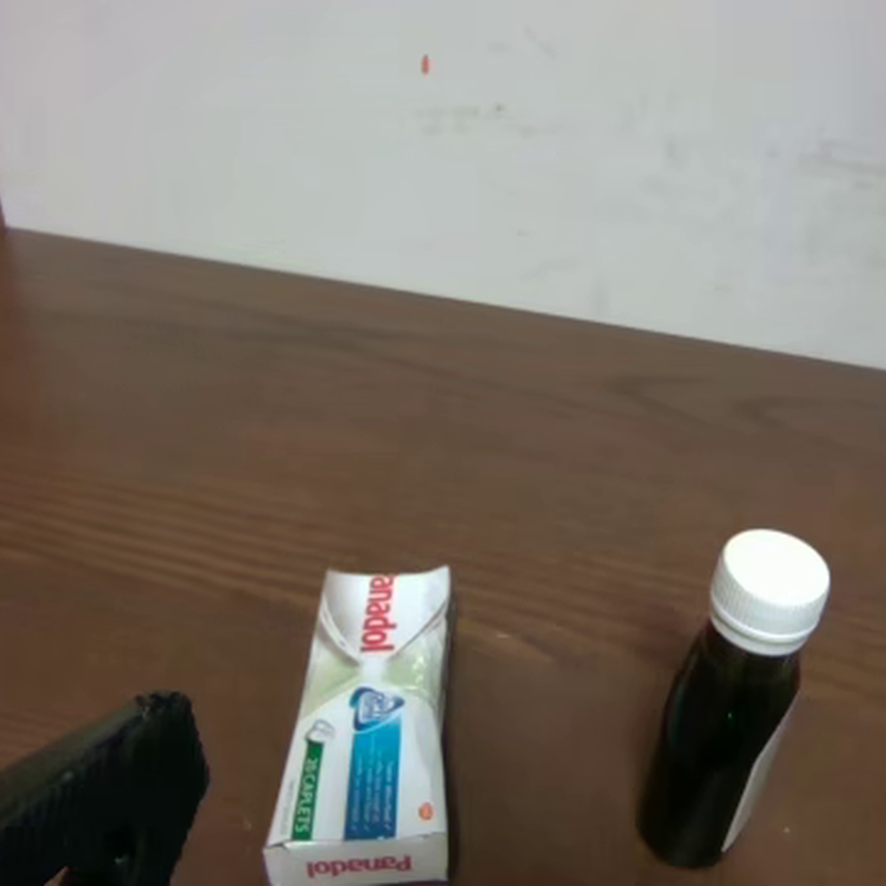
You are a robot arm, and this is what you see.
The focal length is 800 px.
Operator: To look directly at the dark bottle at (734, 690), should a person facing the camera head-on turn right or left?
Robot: left
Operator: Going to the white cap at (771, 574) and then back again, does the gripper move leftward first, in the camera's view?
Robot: no
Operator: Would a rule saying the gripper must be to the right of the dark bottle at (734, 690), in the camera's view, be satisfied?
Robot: no
